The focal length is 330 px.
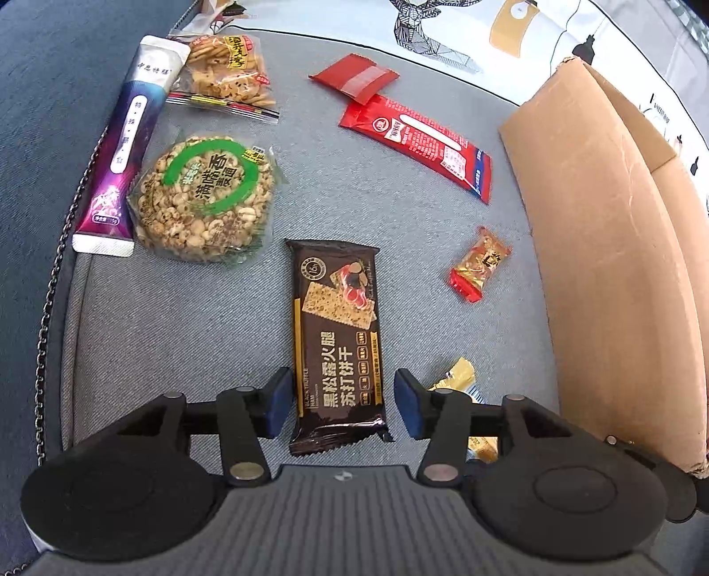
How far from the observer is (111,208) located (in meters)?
0.149

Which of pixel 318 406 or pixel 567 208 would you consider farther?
pixel 567 208

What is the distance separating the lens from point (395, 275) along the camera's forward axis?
0.676ft

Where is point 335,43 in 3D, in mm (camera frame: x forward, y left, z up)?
(273, 11, 266)

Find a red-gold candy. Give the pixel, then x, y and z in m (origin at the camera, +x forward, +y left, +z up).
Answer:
[479,266], at (0.211, -0.091, 0.020)

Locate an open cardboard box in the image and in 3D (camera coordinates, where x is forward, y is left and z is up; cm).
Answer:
[598,244], at (18.6, -18.4, 3.8)

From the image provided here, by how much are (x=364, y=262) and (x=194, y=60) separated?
0.654 feet

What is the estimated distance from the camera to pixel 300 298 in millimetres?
168

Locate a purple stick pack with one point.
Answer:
[129, 146]

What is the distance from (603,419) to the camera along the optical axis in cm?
17.0

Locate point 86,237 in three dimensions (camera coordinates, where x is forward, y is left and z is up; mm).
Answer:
(142, 146, 33)

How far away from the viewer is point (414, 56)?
0.994ft

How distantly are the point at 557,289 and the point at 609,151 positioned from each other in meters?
0.120

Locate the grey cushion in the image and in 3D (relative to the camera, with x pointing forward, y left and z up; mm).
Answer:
(177, 337), at (158, 88, -21)

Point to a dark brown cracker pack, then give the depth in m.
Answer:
(339,337), 0.166 m

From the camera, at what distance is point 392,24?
1.036 ft

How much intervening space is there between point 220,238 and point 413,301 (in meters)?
0.120

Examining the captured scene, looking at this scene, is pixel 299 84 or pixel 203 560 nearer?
pixel 203 560

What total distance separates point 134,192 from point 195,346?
9.6 centimetres

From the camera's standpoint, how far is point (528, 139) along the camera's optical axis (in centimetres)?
25.4

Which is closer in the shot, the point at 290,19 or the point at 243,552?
the point at 243,552

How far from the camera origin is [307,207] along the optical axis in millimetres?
204
